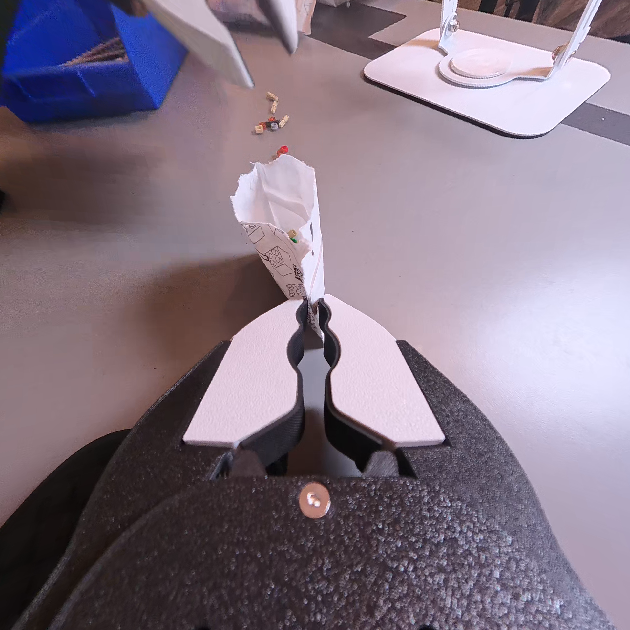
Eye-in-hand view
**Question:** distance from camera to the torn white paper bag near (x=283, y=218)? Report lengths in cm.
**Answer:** Approximately 13.5 cm.

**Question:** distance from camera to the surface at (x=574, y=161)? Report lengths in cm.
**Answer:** Approximately 22.9 cm.

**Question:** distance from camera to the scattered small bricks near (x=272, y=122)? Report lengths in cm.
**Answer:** Approximately 28.7 cm.

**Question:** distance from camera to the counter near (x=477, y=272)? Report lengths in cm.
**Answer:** Approximately 18.7 cm.

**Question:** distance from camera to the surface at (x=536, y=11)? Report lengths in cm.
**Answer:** Approximately 141.8 cm.

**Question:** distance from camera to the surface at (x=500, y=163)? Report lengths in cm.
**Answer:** Approximately 23.5 cm.

